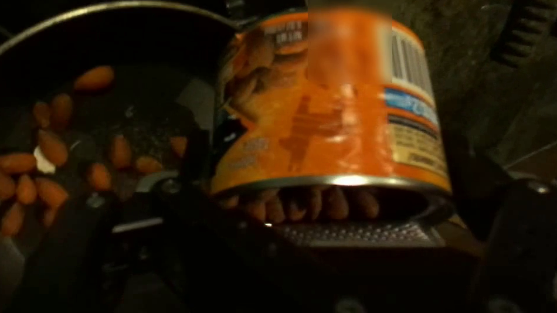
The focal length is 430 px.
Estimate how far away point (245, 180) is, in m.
0.123
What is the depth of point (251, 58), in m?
0.143
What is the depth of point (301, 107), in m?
0.128
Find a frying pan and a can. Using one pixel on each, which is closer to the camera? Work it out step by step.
Frying pan: at (162, 39), depth ≈ 22.5 cm
Can: at (328, 123), depth ≈ 12.4 cm
Comparison: 12.4 < 22.5
Closer to the camera: can
